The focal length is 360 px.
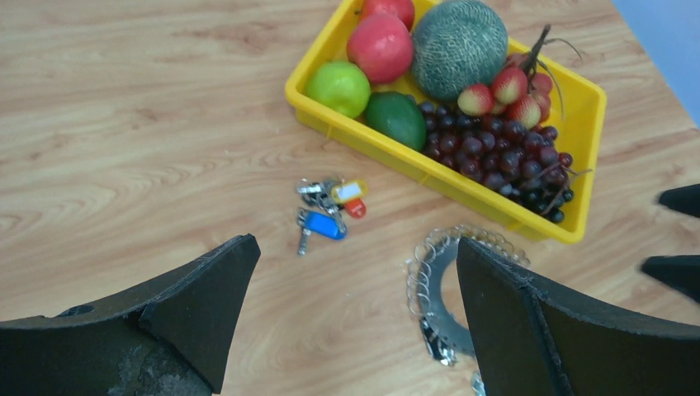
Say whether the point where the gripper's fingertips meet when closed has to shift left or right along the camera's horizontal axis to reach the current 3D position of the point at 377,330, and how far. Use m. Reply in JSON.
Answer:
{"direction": "right", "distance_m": 0.023}

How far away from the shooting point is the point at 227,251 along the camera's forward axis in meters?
0.120

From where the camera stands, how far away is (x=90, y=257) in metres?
0.341

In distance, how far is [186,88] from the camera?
0.423 m

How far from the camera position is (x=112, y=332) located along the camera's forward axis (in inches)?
2.45

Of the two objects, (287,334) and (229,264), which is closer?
(229,264)

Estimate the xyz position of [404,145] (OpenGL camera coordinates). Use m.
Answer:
(0.053, 0.062, -0.399)

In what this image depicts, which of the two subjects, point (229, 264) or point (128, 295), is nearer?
point (128, 295)

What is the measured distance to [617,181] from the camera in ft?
1.693

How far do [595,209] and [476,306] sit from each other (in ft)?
1.536

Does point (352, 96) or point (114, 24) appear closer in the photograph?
point (352, 96)

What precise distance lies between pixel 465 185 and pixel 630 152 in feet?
1.136

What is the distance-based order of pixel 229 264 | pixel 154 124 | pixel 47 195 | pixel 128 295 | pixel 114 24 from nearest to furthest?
pixel 128 295 → pixel 229 264 → pixel 47 195 → pixel 154 124 → pixel 114 24

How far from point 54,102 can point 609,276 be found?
691 millimetres

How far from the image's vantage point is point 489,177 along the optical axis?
1.253 feet

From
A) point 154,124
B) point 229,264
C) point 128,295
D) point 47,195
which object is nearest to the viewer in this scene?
point 128,295

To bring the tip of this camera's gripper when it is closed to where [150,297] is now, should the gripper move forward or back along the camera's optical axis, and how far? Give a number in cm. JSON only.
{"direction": "back", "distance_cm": 6.9}

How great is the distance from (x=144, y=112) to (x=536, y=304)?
1.455 feet

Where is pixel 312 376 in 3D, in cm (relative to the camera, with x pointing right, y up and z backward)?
(-4.3, -17.1, -34.7)

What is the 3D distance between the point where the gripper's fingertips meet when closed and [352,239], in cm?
25.5

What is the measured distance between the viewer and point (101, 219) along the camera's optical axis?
355 millimetres

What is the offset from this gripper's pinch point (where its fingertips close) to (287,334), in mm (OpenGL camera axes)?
(-67, -116, -206)

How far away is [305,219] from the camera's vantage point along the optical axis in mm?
393

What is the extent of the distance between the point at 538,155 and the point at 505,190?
0.176 feet

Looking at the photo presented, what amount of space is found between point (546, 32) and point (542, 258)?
0.862ft

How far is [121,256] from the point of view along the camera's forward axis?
347 millimetres

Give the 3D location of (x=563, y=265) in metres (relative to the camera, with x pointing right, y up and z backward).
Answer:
(0.262, -0.081, -0.449)
